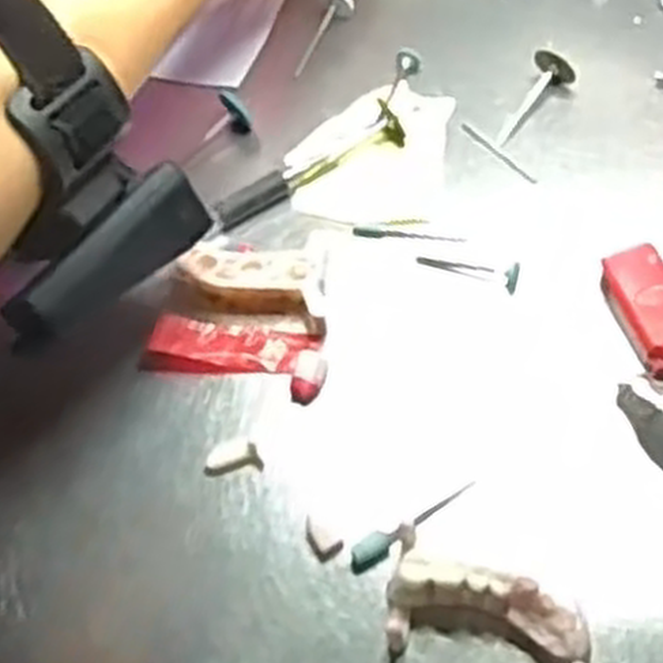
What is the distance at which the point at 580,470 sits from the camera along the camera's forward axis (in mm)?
365

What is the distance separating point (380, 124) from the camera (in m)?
0.441

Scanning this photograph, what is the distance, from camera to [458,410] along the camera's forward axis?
0.377 m

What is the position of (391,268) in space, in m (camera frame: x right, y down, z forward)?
(0.022, -0.023, 0.401)

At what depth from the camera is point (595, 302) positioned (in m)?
0.387

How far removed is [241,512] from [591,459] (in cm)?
11.7

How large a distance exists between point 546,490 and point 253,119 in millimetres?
196

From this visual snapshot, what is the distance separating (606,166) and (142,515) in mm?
216

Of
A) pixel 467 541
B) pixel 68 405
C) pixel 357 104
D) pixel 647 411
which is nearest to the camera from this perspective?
pixel 647 411

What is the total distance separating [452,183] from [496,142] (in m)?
0.026

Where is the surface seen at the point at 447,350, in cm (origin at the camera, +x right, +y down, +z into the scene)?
(4.2, 0.6, 38.8)

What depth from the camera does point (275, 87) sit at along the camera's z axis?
46.1 centimetres

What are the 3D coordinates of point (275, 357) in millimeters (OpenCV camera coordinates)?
(-19, 8, 391)

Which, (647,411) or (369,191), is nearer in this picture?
(647,411)

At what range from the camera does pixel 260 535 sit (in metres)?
0.363

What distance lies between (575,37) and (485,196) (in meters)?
0.100

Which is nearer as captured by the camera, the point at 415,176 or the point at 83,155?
the point at 83,155

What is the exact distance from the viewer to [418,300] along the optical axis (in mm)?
396

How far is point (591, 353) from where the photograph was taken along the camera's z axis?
0.381 m

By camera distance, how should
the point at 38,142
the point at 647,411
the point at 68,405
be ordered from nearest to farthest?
1. the point at 647,411
2. the point at 38,142
3. the point at 68,405

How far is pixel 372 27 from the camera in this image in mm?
476

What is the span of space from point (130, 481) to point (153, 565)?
0.101ft
